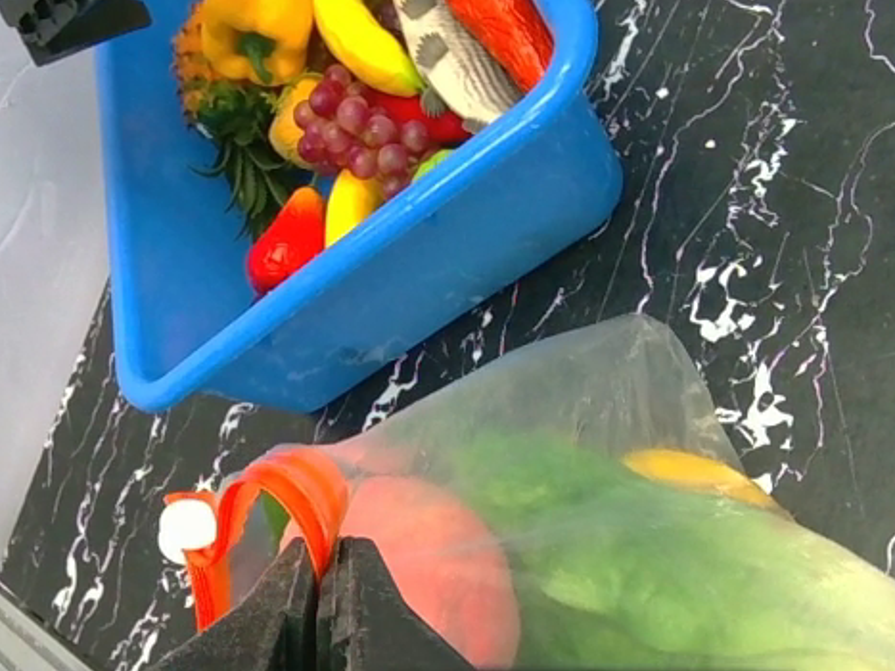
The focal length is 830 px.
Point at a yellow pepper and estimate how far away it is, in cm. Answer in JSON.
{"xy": [269, 25], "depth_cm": 51.3}
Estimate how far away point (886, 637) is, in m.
0.259
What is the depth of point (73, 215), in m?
0.775
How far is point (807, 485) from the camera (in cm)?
35.2
